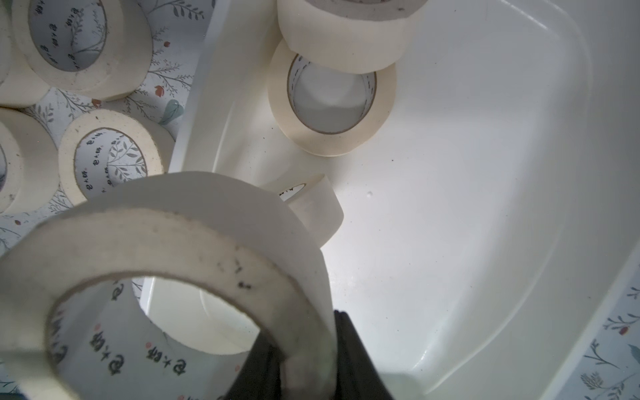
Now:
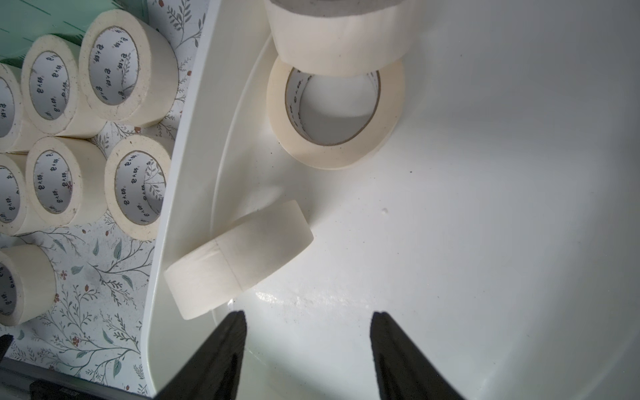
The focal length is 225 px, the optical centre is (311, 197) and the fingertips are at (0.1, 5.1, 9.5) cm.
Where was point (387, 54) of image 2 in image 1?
[390, 57]
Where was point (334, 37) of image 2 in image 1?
[351, 37]
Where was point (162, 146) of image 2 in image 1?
[141, 125]
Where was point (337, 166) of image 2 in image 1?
[336, 153]
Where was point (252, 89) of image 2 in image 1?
[250, 72]
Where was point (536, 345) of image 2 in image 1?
[477, 292]
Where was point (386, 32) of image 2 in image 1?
[395, 38]
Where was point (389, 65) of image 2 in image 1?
[388, 67]
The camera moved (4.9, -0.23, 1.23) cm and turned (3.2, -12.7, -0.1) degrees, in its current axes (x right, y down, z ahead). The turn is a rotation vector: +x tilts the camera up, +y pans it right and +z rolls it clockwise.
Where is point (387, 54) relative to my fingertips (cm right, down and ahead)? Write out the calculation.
Match in image 1: (390, 57)
Lens distortion: small
Corrected for the turn = (390, 57) rotated by (-3.2, 12.7, 0.1) degrees = (448, 60)
Parallax in x = 448 - 387 = 61 px
Pixels from centre = 448 - 311 = 137 px
Depth = (focal length * move right - pixels from centre * move ahead) / parallax = (225 * 4.9 - 137 * 1.23) / 61 = (1102.5 - 168.51) / 61 = 933.99 / 61 = 15.3 cm
Right of the camera ~ 5.2 cm
Down from the camera ~ -9.1 cm
From the fingertips = (right, down, depth) - fingertips = (5.2, -9.1, 15.3) - (0.1, 5.1, 9.5) = (5.1, -14.2, 5.8) cm
Between the fingers? no
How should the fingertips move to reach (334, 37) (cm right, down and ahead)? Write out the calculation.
Match in image 1: (351, 37)
Lens distortion: small
Corrected for the turn = (351, 37) rotated by (-3.2, 12.7, 0.1) degrees = (403, 46)
Parallax in x = 403 - 334 = 69 px
Pixels from centre = 403 - 311 = 92 px
Depth = (focal length * move right - pixels from centre * move ahead) / parallax = (225 * 4.9 - 92 * 1.23) / 69 = (1102.5 - 113.16) / 69 = 989.34 / 69 = 14.3 cm
Right of the camera ~ 1.5 cm
Down from the camera ~ -9.5 cm
From the fingertips = (right, down, depth) - fingertips = (1.5, -9.5, 14.3) - (0.1, 5.1, 9.5) = (1.4, -14.6, 4.8) cm
Between the fingers? no
